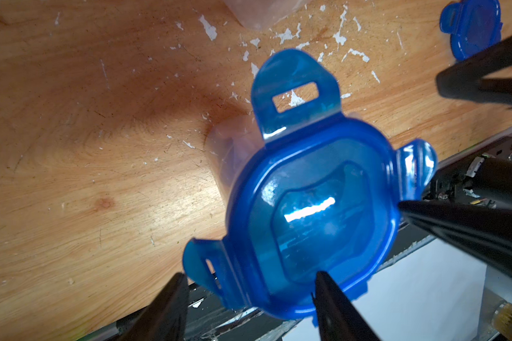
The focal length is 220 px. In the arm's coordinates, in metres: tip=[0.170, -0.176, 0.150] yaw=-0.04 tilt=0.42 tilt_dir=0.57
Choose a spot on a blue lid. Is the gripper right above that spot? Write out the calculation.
Blue lid: at (470, 20)
Where the gripper would land: (204, 182)
Offset right in the picture: about 0.353 m
Offset up in the picture: about 0.173 m
Picture right, in the arm's axes = (cos(yaw), sin(yaw)) = (cos(-0.04), sin(-0.04)) = (0.999, -0.040)
Picture up, in the arm's axes = (-sin(yaw), cos(yaw)) = (0.040, 0.999)
Move = offset right * picture right + offset up * picture up = 0.353 * (0.999, -0.040) + 0.173 * (0.040, 0.999) = (0.360, 0.159) m
Goal = tip + move = (0.170, -0.176) + (0.360, 0.159) = (0.530, -0.017) m
Length of the move = sqrt(0.360^2 + 0.159^2) = 0.394 m
Lined up (within 0.02 m)? 0.394 >= 0.02, so no
